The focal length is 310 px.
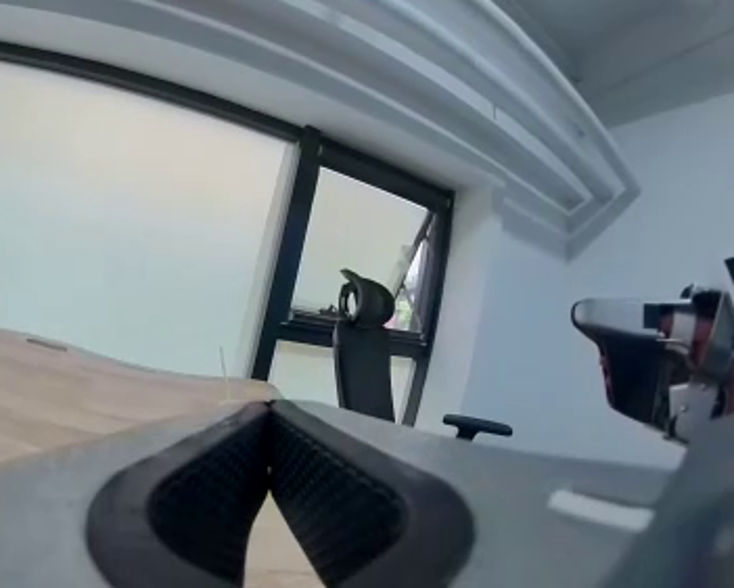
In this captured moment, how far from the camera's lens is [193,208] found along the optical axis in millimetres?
1102

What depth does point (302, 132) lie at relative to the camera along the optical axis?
1.277 metres

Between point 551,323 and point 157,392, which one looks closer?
point 157,392

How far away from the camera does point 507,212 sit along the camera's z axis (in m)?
1.727

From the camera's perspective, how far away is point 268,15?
2.814 ft

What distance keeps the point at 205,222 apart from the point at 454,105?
124.7cm

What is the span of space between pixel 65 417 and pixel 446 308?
1.658 metres

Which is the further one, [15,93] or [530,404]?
[530,404]

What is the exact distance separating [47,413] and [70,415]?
0.040m

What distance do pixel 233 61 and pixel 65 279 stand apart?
3.393ft

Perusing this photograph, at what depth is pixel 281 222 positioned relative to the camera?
4.163 ft

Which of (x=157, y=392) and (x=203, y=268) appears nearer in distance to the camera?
(x=157, y=392)

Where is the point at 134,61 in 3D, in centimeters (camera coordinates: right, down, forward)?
(-82.3, -88.4, 77.5)

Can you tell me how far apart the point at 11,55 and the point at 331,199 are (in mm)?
1619

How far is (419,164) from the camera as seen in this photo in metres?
1.534

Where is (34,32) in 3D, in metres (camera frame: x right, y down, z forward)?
(-1.135, -0.957, 0.484)

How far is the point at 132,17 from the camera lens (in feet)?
1.996

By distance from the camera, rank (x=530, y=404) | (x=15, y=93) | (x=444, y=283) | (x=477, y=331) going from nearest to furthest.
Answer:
(x=15, y=93)
(x=477, y=331)
(x=444, y=283)
(x=530, y=404)

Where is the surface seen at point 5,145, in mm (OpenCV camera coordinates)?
(-1344, -554, 606)

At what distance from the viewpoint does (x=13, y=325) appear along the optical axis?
714 mm

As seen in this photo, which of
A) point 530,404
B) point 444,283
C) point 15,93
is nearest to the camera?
point 15,93

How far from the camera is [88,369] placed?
55.9 centimetres

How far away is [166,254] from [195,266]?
13.0cm
